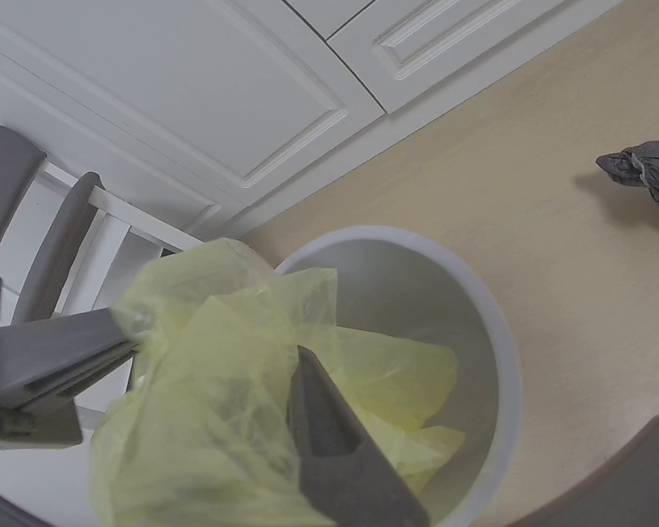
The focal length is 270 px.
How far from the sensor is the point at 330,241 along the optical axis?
8.72 inches

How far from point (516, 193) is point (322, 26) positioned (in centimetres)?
37.0

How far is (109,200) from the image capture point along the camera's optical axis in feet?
0.933

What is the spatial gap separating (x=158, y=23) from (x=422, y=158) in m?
0.508

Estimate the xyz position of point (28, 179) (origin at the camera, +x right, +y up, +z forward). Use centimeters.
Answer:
(-69.6, 16.0, 38.2)

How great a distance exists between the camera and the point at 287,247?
646 millimetres

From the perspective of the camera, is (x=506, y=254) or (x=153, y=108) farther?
(x=153, y=108)

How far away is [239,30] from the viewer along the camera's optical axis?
29.5 centimetres

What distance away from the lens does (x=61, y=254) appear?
240 mm

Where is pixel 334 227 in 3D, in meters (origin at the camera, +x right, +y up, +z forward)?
(0.011, 0.074, 0.574)

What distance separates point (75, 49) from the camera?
0.241 meters

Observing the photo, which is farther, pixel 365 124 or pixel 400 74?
pixel 365 124

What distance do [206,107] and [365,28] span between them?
304 mm

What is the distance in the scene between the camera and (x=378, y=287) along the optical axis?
26.8 cm

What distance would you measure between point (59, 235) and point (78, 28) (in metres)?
0.351

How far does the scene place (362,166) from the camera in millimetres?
580

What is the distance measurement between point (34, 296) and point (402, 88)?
630mm

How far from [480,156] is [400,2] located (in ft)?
0.876

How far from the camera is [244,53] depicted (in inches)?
12.98

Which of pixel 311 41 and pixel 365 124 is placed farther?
pixel 365 124

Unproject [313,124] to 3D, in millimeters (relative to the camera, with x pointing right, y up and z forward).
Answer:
(-24, 257, 469)
